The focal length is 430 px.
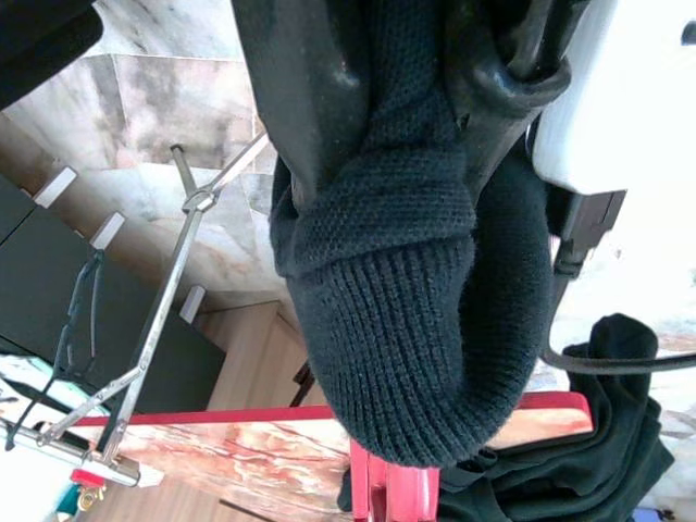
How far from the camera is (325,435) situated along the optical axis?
23.23 inches

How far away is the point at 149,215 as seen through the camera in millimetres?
1290

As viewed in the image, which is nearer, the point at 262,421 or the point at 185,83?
the point at 262,421

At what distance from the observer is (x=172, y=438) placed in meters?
0.715

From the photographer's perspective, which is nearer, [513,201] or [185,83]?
[513,201]

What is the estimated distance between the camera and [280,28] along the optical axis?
0.199 ft

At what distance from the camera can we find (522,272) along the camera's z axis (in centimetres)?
8.2

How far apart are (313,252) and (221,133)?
1.061 metres

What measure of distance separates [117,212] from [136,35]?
0.567 metres

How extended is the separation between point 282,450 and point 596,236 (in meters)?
0.639

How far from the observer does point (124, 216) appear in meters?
1.310

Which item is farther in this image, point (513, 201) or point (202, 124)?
point (202, 124)

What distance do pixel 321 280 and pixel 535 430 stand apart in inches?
20.34

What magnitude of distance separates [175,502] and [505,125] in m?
1.469

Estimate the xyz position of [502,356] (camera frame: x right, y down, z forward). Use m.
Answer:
(0.025, 0.014, 0.069)

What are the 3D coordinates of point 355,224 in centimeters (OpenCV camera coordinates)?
(0.1, -0.6, 5.7)

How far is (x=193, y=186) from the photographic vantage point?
917 mm

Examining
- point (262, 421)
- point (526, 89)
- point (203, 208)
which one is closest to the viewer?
point (526, 89)

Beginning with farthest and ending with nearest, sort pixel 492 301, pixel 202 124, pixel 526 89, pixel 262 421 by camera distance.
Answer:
1. pixel 202 124
2. pixel 262 421
3. pixel 492 301
4. pixel 526 89

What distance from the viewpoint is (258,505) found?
1.061 m

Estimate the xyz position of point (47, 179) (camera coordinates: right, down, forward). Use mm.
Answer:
(-870, -264, 1237)

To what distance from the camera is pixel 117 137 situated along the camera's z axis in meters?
1.084

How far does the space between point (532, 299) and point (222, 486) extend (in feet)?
3.413
